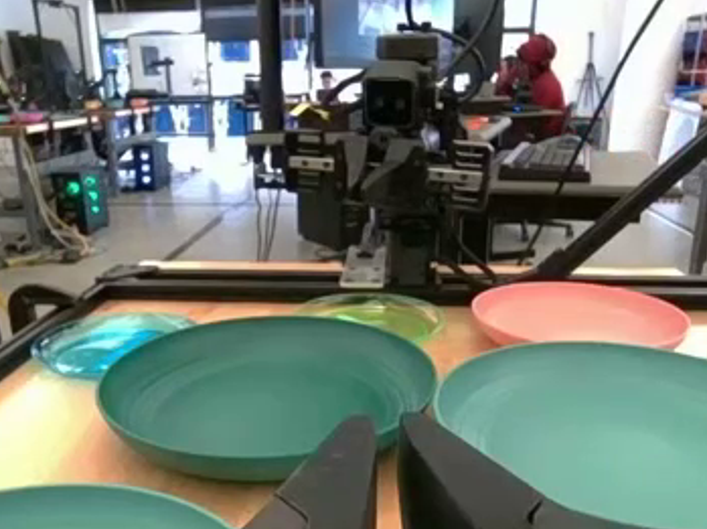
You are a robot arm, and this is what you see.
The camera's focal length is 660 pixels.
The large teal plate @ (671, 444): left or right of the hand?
Right.
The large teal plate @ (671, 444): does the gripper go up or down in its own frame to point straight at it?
Down.
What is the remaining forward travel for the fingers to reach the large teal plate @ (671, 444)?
302 mm.
